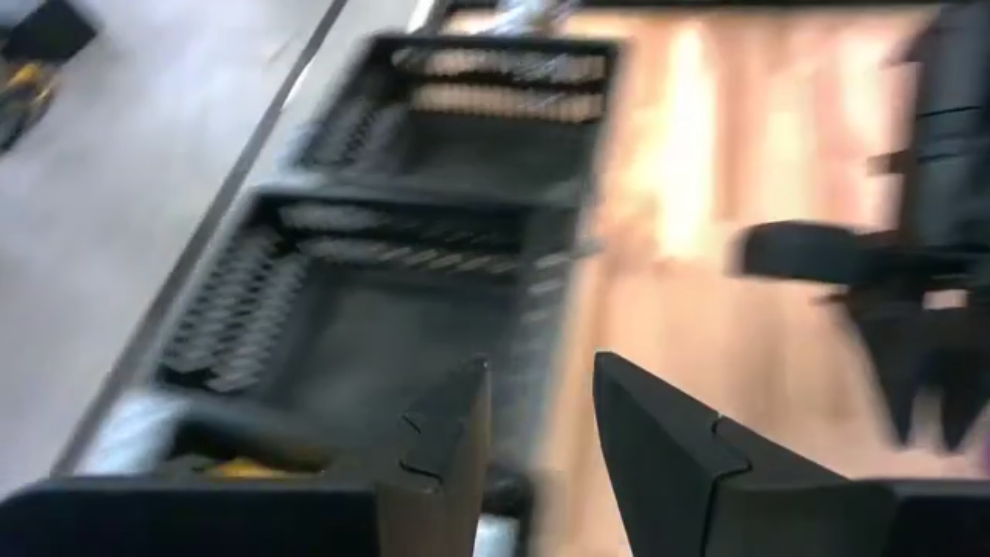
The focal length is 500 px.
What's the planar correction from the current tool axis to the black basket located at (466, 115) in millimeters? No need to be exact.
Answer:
left by 44 mm, then up by 44 mm
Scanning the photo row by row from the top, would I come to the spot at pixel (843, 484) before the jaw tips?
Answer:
no
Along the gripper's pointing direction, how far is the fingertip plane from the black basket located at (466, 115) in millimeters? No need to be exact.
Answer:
419 mm
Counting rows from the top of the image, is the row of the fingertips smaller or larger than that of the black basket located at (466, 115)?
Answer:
larger
